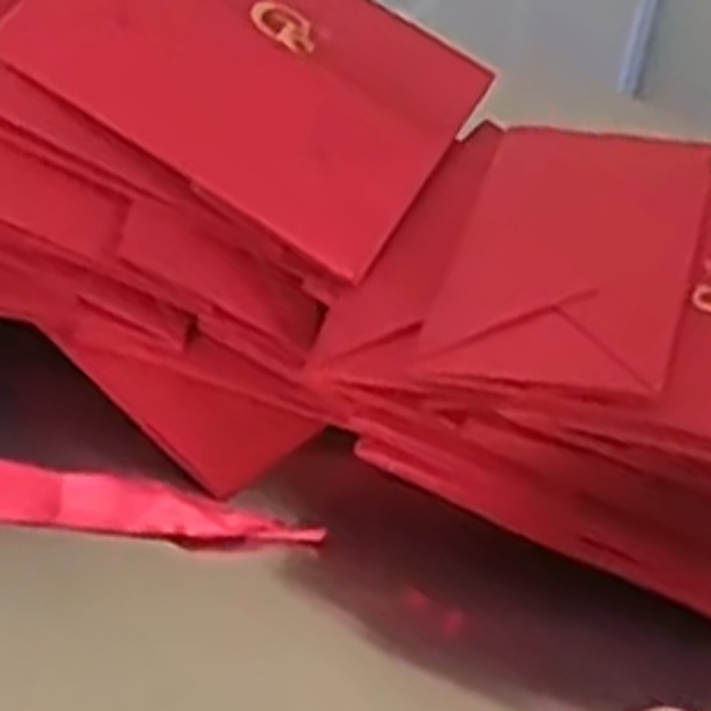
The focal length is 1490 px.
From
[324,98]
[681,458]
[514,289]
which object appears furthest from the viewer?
[324,98]

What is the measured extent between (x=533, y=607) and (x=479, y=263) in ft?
0.358

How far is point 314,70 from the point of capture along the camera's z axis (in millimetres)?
510

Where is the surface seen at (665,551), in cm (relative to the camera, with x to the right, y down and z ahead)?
(8.8, 5.6, 42.7)

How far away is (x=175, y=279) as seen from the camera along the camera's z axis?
1.512ft

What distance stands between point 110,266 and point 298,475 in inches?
3.59

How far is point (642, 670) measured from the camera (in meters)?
0.466

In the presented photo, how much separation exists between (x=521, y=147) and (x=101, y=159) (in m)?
0.145

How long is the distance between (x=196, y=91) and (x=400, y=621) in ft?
0.600

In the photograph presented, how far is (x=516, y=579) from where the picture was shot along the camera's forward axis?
1.552ft

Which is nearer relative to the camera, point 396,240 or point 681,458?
point 681,458

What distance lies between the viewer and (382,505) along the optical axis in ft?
1.584

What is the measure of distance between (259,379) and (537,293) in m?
0.092

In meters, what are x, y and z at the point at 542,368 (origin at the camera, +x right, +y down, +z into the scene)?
(0.051, 0.004, 0.416)

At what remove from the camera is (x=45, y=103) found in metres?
0.464

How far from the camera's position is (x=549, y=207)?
0.483 metres

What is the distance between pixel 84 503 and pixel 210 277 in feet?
0.267

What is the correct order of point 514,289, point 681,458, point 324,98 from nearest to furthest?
point 681,458 < point 514,289 < point 324,98

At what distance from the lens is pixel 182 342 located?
18.43 inches

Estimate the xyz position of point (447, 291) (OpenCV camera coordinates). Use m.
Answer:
(0.027, -0.019, 0.455)

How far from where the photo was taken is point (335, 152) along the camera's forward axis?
0.488 meters

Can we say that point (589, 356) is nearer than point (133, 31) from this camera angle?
Yes

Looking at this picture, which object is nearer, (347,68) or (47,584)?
(47,584)
